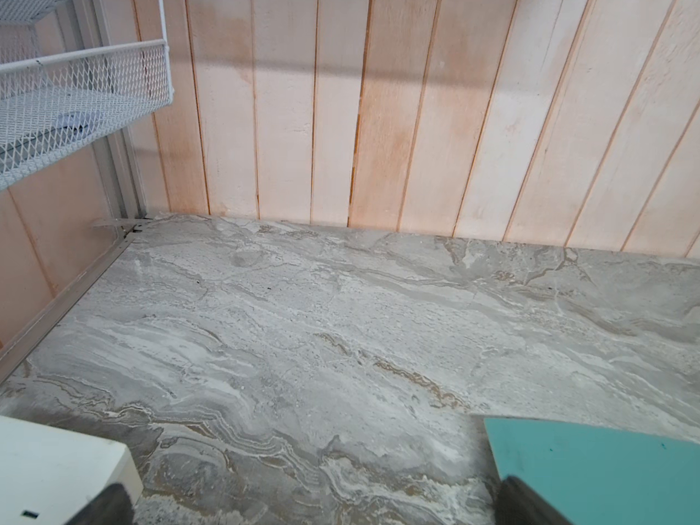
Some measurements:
Which is the more distant of point (271, 136) and point (87, 457)? Return JSON.
=> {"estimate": "point (271, 136)"}
does point (606, 149) exceed 90 cm in distance from the camera
Return JSON.
=> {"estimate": false}
i need the depth for point (202, 248)
Give it in cm. Return JSON.
=> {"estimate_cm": 38}
